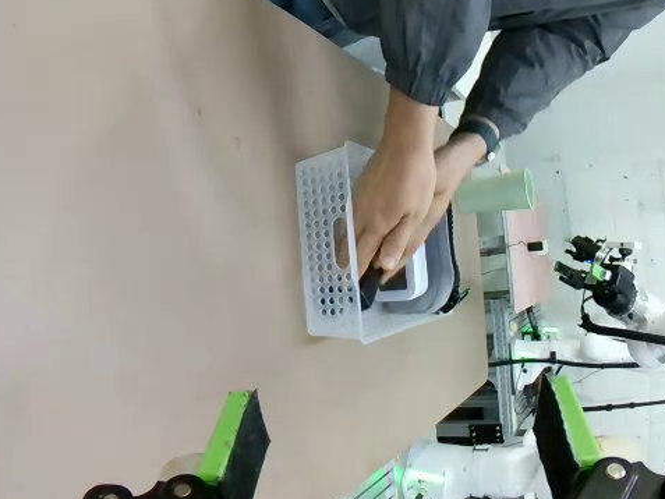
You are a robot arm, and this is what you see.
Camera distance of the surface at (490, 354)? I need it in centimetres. ~193.9 cm.
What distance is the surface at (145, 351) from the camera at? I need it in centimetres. ~36.9 cm.
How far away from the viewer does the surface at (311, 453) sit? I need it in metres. ~0.533 m.
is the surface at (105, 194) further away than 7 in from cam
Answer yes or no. Yes.
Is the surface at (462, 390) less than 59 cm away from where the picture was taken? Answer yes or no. No.
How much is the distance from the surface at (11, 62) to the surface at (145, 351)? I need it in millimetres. ~237 mm.
